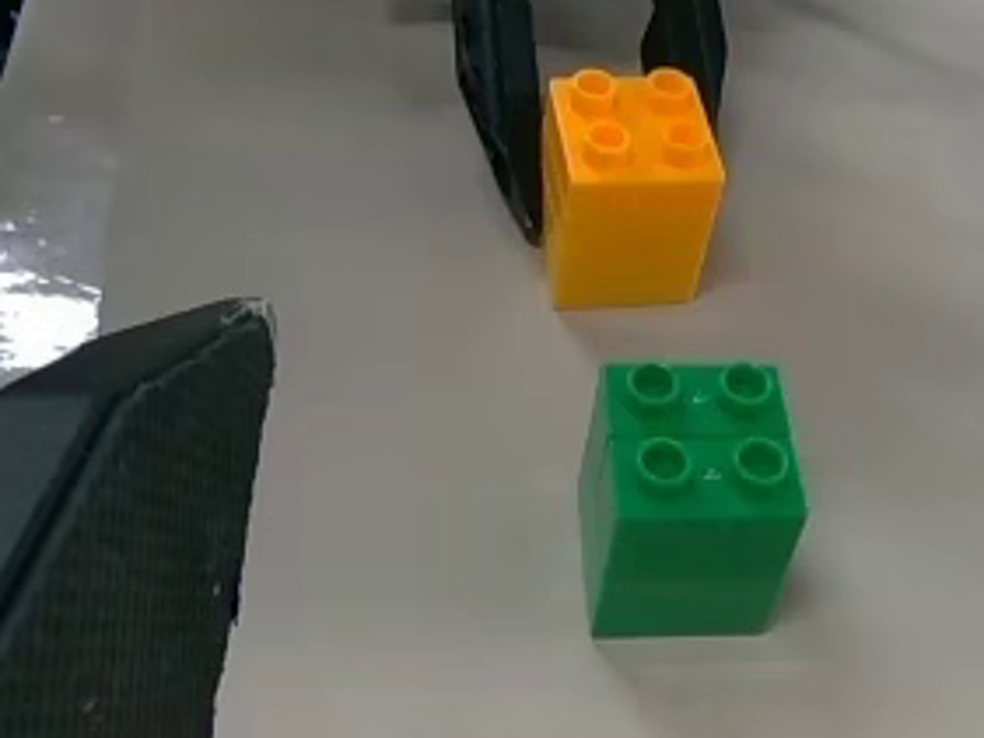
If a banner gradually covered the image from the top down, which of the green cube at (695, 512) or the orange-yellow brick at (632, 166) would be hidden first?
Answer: the orange-yellow brick
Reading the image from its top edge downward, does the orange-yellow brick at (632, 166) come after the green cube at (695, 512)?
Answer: no
